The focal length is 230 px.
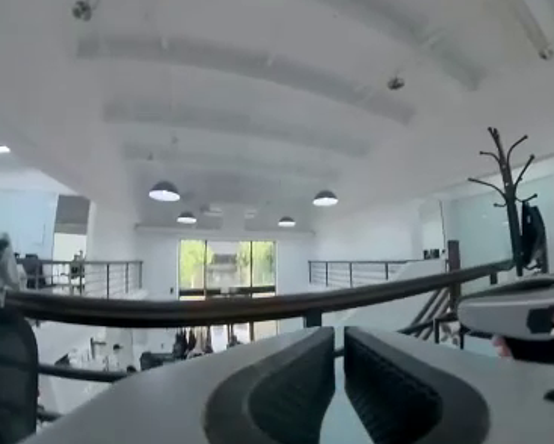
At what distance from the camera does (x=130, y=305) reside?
621 mm

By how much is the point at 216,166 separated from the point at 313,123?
2464 millimetres

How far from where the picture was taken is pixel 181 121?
3.96 meters

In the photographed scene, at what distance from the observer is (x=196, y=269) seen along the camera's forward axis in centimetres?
665.8

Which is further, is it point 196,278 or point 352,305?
point 196,278

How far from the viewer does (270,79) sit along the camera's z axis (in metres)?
2.98

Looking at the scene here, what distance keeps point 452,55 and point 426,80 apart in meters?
0.59

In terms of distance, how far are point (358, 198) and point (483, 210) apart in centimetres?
280.4

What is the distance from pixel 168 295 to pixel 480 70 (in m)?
8.47

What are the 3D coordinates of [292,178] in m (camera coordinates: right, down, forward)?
(0.383, -1.153, 6.034)

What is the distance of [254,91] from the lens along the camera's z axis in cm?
335.1

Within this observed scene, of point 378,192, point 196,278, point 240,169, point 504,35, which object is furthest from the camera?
point 196,278

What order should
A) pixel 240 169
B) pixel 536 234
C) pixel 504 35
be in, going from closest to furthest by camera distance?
pixel 536 234
pixel 504 35
pixel 240 169

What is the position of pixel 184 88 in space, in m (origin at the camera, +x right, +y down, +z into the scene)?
(-1.520, -2.038, 3.259)

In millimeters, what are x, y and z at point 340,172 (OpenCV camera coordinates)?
(1664, -1325, 5805)

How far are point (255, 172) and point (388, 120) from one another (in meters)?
3.38

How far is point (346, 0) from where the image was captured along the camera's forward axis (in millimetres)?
1679

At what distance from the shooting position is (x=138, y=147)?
454.0 centimetres

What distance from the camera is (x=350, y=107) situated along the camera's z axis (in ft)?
11.52

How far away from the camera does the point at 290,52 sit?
2.60 meters

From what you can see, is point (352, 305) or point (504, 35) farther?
point (504, 35)

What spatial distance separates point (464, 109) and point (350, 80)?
1878 mm

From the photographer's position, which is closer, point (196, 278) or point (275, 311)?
point (275, 311)
